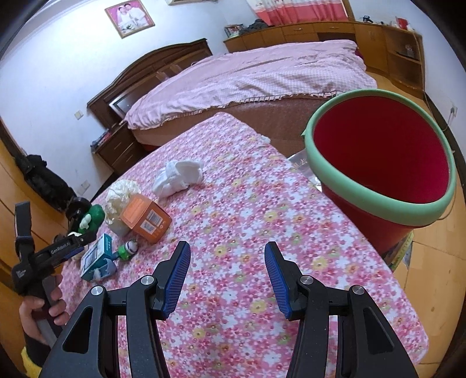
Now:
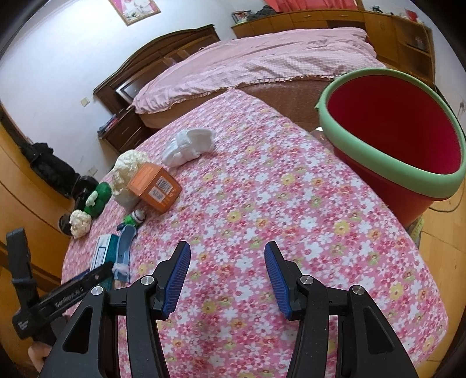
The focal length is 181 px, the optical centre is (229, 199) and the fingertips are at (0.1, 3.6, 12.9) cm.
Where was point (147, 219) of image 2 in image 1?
[140, 248]
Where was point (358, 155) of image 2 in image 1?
[340, 190]
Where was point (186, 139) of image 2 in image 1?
[175, 171]
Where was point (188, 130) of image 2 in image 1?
[177, 161]
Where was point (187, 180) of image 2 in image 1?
[176, 211]
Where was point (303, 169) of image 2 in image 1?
[286, 206]
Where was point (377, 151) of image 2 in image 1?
[358, 185]
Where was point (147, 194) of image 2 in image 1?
[139, 227]
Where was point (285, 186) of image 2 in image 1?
[268, 223]
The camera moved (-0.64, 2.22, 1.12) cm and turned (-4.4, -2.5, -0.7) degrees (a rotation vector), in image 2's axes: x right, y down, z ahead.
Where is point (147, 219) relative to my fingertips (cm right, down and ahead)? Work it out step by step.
In image 1: (140, 248)
Lens distortion: too large to triangulate
Estimated depth ≈ 22.0 cm
Right of the camera ≈ -10.7 cm
Down from the camera ≈ 2.7 cm
Offset = (right, down, depth) - fingertips = (-10.7, 2.7, 22.0) - (0.1, 3.6, 12.9) = (-10.8, -0.9, 9.1) cm
If I closed now, would that point be between the fingertips? no
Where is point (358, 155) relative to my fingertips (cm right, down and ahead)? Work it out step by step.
In image 1: (340, 190)
Lens distortion: too large to triangulate
Estimated depth ≈ 13.3 cm
Right of the camera ≈ 12.1 cm
Down from the camera ≈ -4.0 cm
Offset = (right, down, depth) - fingertips = (12.1, -4.0, 13.3) - (0.1, 3.6, 12.9) = (12.0, -7.6, 0.4) cm
If I closed now, would that point be between the fingertips? no
